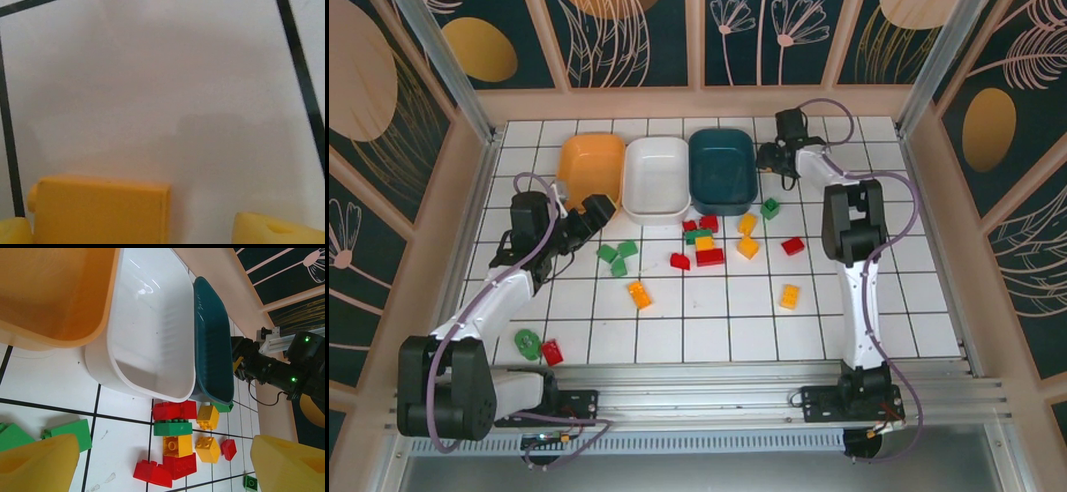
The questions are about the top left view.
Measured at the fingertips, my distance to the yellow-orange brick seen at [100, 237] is 0.9 cm.
